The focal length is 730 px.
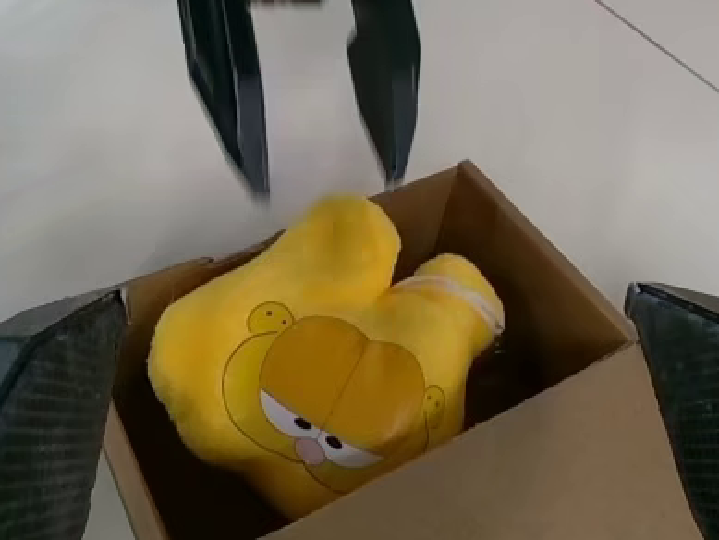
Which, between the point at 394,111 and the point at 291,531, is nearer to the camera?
the point at 291,531

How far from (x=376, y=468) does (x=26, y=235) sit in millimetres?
187

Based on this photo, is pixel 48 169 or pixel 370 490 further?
pixel 48 169

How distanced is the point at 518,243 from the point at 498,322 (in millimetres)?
30

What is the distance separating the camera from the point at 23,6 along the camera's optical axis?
406mm

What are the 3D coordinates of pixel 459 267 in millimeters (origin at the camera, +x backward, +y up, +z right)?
(-233, 1, 32)

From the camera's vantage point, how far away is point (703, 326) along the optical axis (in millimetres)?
85

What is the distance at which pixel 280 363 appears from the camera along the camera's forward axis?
201 millimetres

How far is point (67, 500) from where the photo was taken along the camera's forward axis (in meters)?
0.08

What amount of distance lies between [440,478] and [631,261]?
17.1 cm

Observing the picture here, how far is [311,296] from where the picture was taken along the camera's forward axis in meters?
0.21

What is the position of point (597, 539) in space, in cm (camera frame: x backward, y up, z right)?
(-16.8, -6.2, 5.5)

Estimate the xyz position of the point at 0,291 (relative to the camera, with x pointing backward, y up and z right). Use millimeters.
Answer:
(-278, -8, -139)

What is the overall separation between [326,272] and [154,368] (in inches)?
2.22

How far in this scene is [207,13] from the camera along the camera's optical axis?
0.642 ft

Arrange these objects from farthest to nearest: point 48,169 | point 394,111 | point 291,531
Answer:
point 48,169 → point 394,111 → point 291,531

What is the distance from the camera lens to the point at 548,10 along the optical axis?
452mm

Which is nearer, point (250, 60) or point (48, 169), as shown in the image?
point (250, 60)

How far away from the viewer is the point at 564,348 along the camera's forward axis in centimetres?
24.2

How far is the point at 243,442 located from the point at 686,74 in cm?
34.7

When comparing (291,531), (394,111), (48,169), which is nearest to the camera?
(291,531)

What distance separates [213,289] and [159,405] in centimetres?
5.6

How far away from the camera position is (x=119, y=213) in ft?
1.02
